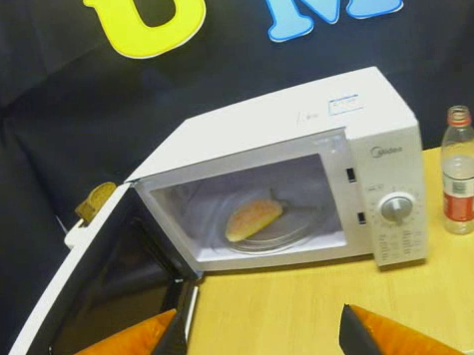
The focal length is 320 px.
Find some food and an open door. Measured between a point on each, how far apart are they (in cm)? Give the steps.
Food: pixel (253, 217), depth ≈ 59.0 cm
Open door: pixel (107, 285), depth ≈ 32.2 cm
Offset across the image ≈ 17.8 cm
Depth offset = 59.0 − 32.2 = 26.8 cm
Total distance = √(offset across the image² + depth offset²) = √(17.8² + 26.8²) = 32.2 cm
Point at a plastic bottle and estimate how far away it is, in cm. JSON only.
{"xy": [461, 171], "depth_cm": 37.1}
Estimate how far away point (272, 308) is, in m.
0.446
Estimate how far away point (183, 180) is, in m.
0.448
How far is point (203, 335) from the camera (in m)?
0.438
